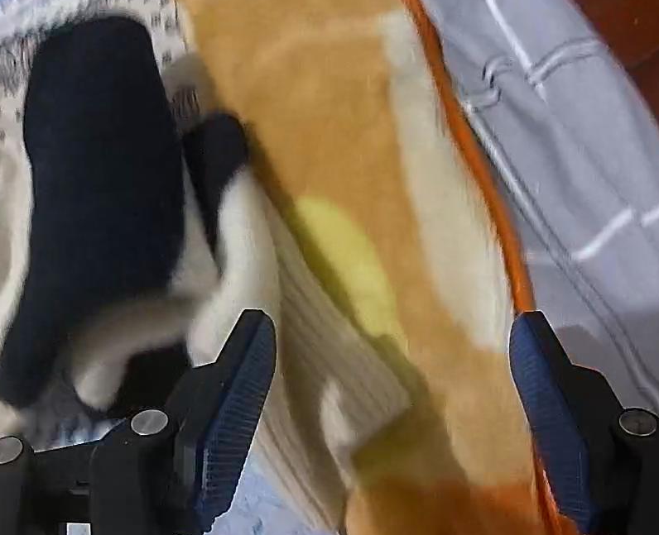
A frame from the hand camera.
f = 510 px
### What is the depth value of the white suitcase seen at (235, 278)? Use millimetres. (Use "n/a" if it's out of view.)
n/a

